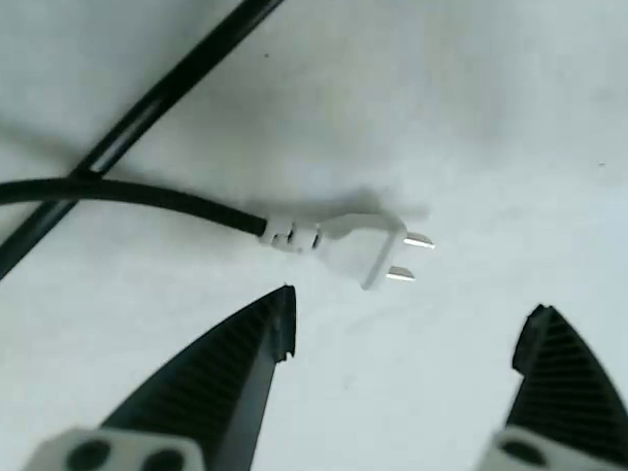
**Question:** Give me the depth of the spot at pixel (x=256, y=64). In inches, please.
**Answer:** roughly 4.2 inches

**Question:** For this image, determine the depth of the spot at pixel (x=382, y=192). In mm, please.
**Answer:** roughly 149 millimeters

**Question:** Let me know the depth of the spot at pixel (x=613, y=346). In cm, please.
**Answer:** roughly 35.9 centimeters

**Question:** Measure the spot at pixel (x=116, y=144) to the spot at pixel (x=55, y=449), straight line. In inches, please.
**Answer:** roughly 2.5 inches

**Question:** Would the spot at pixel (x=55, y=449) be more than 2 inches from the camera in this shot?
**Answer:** yes

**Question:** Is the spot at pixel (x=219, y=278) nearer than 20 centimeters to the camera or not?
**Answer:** yes

